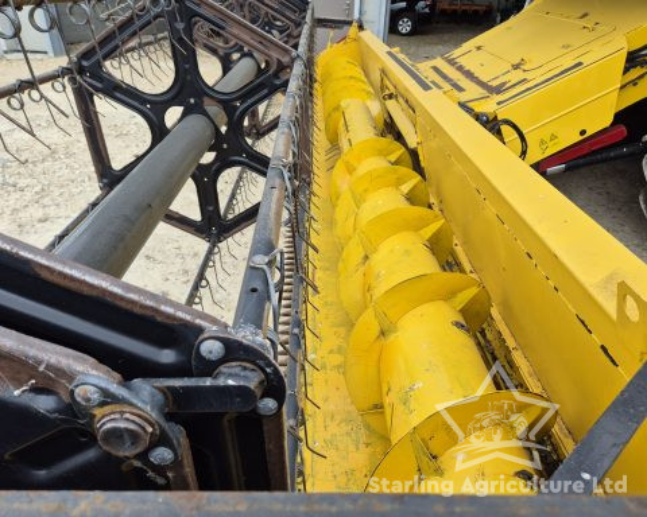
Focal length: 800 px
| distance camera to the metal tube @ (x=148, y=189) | 10 feet |
